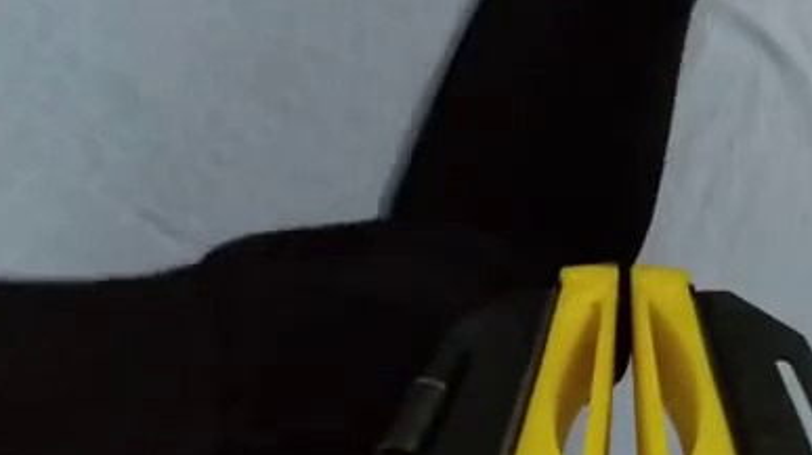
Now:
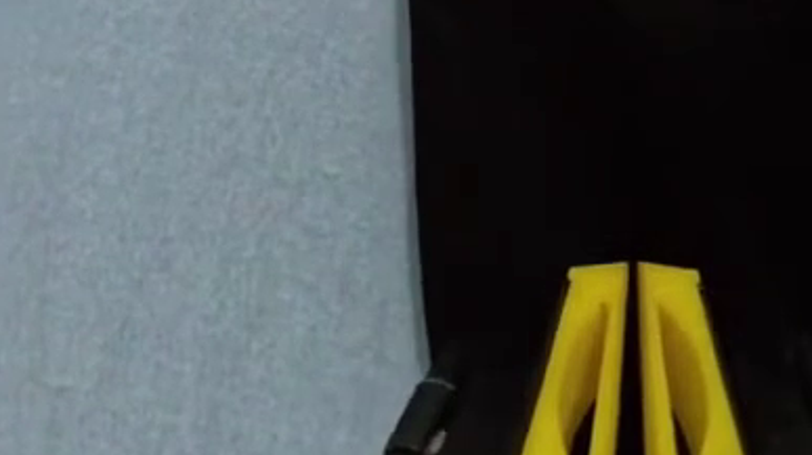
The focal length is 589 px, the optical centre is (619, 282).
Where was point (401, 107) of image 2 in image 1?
out of view
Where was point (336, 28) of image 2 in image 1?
out of view
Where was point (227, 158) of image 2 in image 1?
out of view
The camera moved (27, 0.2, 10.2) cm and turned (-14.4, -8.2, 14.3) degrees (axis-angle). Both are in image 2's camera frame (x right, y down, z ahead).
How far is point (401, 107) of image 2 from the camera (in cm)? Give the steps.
In image 1: out of view, so can't triangulate
Estimated depth ~ 15.1 cm
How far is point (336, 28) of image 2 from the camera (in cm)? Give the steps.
In image 1: out of view, so can't triangulate
Estimated depth ~ 14.8 cm
